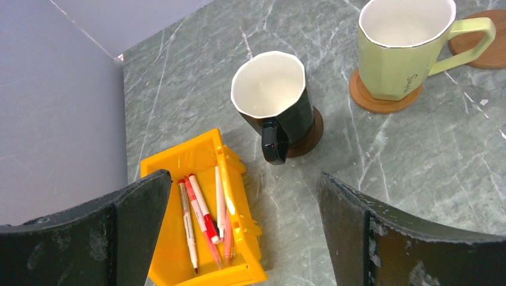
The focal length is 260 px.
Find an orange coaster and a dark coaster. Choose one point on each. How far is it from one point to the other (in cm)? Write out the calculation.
Orange coaster: pixel (380, 106), depth ≈ 33.5 cm
Dark coaster: pixel (302, 146), depth ≈ 34.4 cm
Gap in the image plane ≈ 11.3 cm
Depth gap = 34.4 - 33.5 = 0.9 cm
Distance = √(gap in the image plane² + depth gap²) = √(11.3² + 0.9²) = 11.3 cm
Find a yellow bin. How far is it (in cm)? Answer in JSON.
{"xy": [194, 157], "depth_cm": 35.6}
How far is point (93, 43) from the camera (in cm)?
56.9
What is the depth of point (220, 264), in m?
0.327
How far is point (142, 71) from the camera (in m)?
0.551
